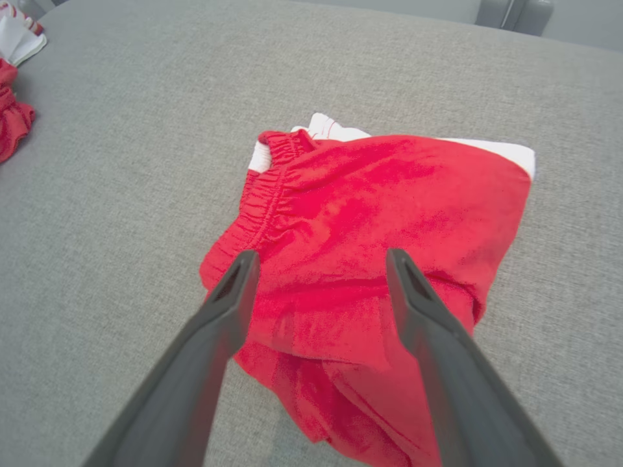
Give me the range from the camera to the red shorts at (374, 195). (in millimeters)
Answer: 173 mm
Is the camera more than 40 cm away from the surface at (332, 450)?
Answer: no
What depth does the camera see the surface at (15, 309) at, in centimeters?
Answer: 23.6 cm
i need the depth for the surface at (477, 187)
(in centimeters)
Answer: 16.4 cm
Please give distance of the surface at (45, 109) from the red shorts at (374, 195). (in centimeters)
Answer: 34.5 cm
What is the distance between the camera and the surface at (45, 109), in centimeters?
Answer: 30.7 cm
